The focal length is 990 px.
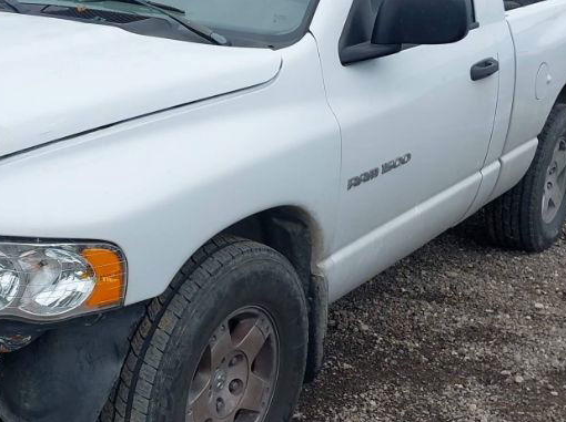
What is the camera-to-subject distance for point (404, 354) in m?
4.36

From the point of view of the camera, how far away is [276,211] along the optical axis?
3.20 metres

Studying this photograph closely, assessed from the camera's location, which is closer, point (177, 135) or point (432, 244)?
point (177, 135)

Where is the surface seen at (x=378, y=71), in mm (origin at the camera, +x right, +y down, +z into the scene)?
(336, -495, 3544)

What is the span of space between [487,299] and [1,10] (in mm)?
2764

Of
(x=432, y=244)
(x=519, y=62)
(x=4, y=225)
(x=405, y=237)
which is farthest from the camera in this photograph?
(x=432, y=244)

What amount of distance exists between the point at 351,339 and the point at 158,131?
2.01 meters

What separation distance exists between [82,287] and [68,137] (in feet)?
1.39

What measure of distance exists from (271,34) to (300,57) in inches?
6.1

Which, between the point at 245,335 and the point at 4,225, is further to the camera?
the point at 245,335

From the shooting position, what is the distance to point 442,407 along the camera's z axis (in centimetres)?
393

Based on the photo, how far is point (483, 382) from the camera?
416 cm

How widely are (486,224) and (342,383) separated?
189 cm

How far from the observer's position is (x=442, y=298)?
5.01 meters

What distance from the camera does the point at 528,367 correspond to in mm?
4328

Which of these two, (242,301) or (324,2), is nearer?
(242,301)

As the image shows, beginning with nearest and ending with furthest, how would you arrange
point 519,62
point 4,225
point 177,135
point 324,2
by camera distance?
1. point 4,225
2. point 177,135
3. point 324,2
4. point 519,62

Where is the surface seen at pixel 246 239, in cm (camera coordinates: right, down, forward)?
(-11, 9, 300)

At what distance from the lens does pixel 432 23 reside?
329 cm

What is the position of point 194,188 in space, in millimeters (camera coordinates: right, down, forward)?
(-237, -60, 2638)

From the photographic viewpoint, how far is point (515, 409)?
3.96 m

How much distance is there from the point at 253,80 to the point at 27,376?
3.69 feet

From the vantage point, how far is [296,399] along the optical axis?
3.31 meters
